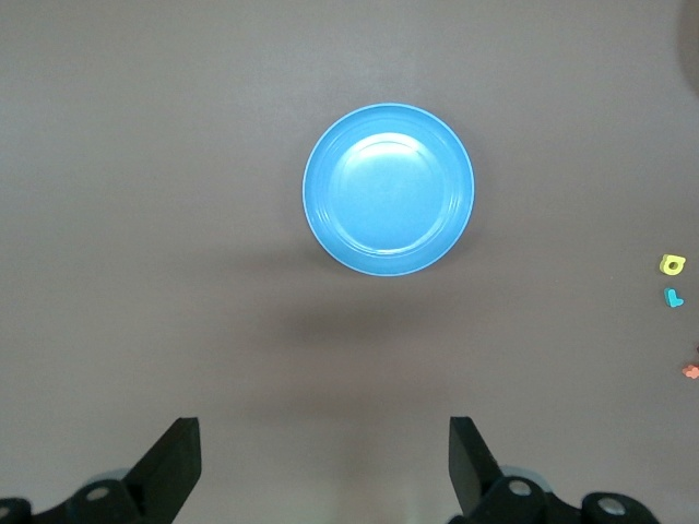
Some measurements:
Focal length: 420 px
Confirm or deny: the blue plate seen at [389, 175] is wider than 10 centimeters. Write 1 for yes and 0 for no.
1
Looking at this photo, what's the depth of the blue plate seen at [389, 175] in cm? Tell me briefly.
About 50.1 centimeters.
